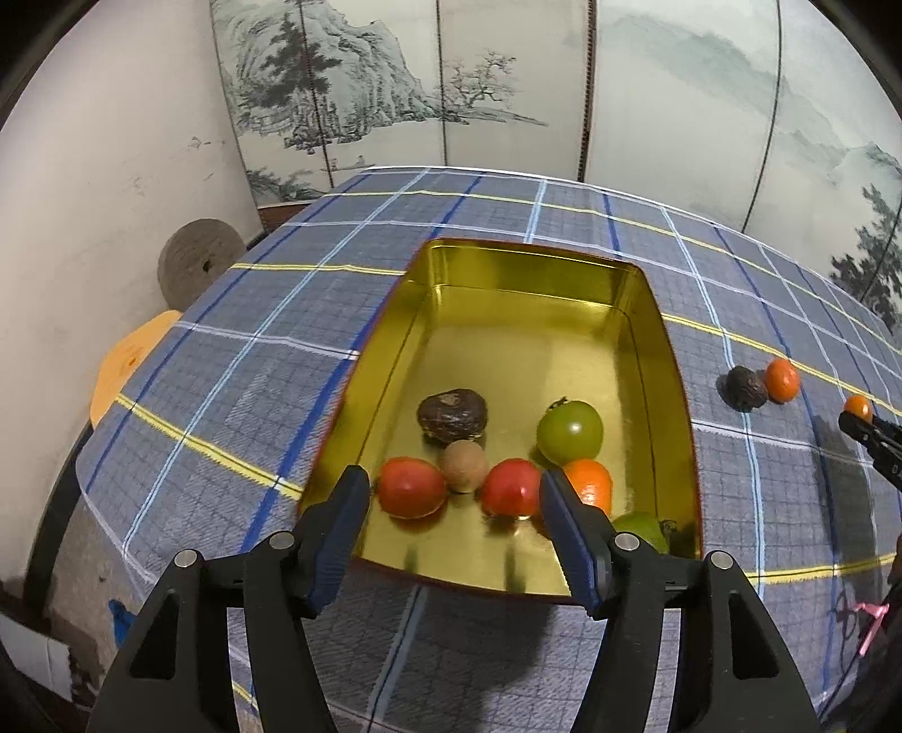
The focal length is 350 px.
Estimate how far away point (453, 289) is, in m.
0.289
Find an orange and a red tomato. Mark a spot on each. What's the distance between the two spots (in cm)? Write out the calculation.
Orange: at (593, 484), depth ~ 14.1 cm
Red tomato: at (512, 484), depth ~ 15.5 cm
Difference across the image ~ 3.5 cm
Depth difference = 15.5 - 14.1 = 1.4 cm
Straight-line distance = sqrt(difference across the image**2 + depth difference**2) = sqrt(3.5**2 + 1.4**2) = 3.8 cm
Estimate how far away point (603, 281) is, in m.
0.255
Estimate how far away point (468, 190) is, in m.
0.459
